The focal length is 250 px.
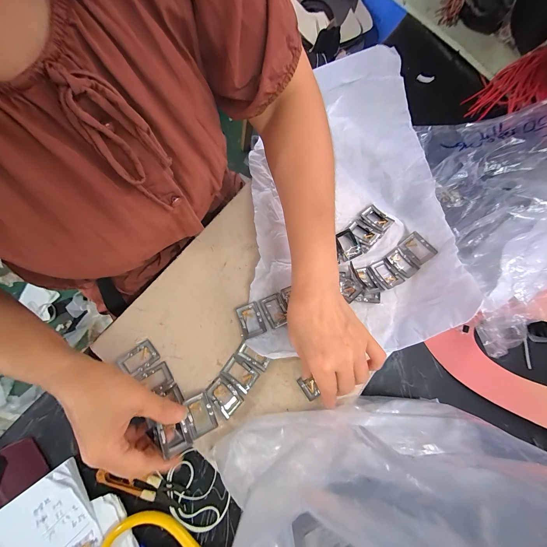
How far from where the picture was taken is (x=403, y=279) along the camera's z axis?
1.085 ft

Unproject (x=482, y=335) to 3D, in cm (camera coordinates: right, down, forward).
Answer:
(24.7, 7.3, 29.1)

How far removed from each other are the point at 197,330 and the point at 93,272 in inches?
5.17

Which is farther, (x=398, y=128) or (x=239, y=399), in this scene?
(x=398, y=128)

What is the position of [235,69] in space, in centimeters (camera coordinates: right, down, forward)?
(-3.3, -17.7, 21.3)

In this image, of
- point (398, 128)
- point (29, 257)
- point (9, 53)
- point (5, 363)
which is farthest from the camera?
point (398, 128)

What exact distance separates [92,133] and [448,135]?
515mm

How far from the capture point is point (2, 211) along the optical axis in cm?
16.2

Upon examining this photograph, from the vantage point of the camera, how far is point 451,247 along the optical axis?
1.006 feet

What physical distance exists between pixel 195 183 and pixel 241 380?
0.229 m

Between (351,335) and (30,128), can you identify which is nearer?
(30,128)

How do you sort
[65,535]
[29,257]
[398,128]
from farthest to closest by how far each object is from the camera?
[398,128] → [65,535] → [29,257]

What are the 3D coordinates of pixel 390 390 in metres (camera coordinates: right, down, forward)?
(0.156, 0.156, 0.327)

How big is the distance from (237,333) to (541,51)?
0.704 m

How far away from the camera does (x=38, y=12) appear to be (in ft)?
0.412

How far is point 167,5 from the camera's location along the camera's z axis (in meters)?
0.166

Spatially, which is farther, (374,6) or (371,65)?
(374,6)

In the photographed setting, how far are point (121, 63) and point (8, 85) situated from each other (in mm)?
62

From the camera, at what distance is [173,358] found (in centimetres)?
30.5

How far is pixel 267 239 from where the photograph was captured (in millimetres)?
338

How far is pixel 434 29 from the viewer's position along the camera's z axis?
503mm

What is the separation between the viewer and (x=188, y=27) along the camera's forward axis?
7.42 inches

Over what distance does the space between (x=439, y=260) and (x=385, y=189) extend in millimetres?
141
